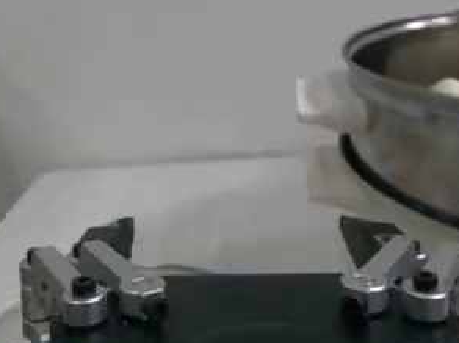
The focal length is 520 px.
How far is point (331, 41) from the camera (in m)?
0.678
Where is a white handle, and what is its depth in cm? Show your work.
Pixel: (329, 102)
Opposite edges: (296, 101), (362, 101)
Size in pixels = 362 - 296 = 66 px
Real size ~ 4.4 cm
Distance = focal length * real size / size in pixels = 520 * 4.4 / 66 = 34.7 cm
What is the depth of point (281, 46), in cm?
68.4
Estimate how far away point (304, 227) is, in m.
0.549
